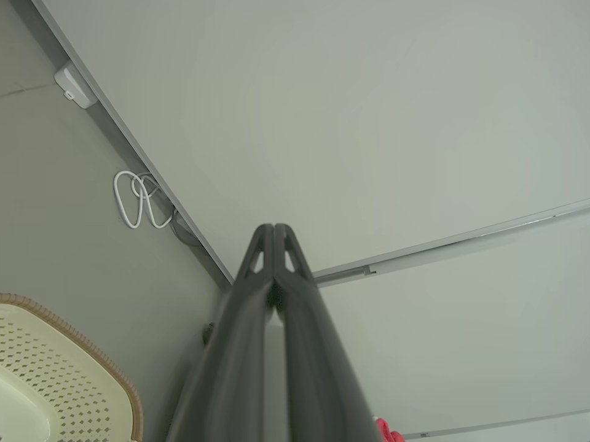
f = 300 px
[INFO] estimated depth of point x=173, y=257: 832 millimetres.
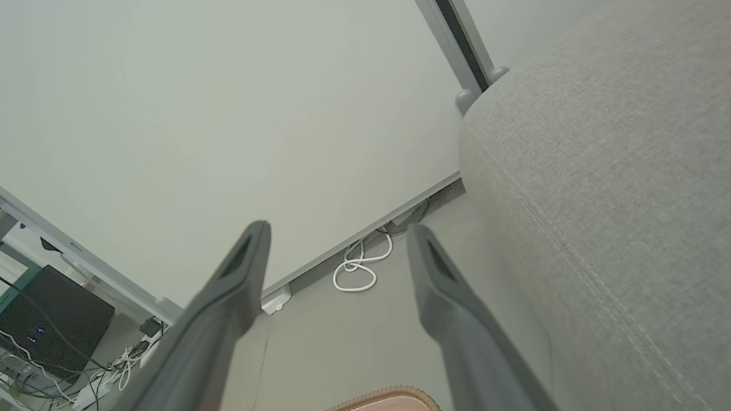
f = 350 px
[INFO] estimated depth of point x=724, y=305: 156 millimetres.
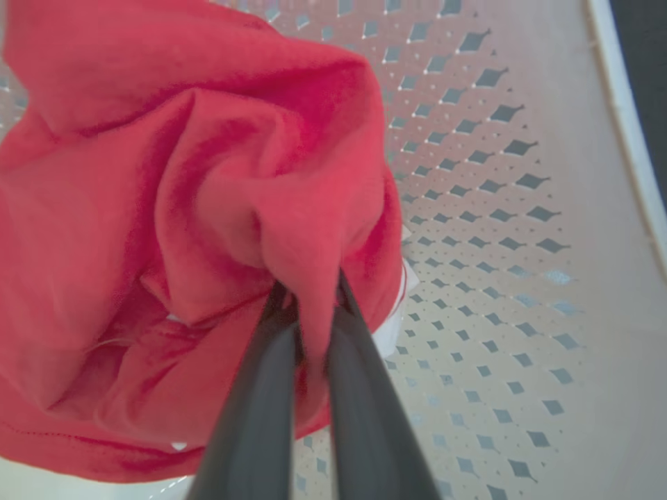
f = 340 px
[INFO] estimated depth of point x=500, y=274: 140 millimetres.
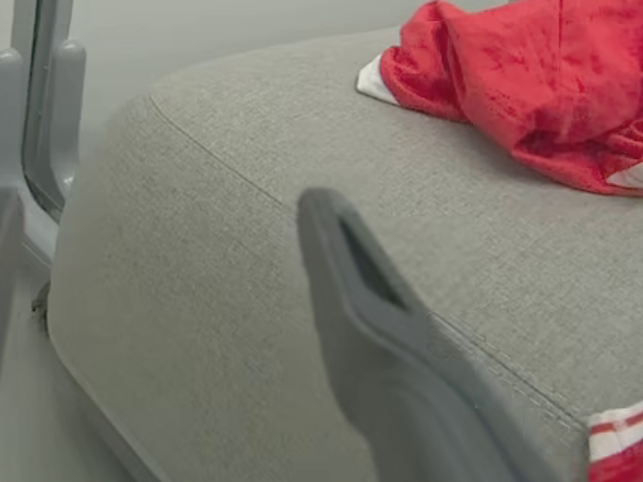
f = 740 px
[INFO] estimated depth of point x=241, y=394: 412 millimetres.
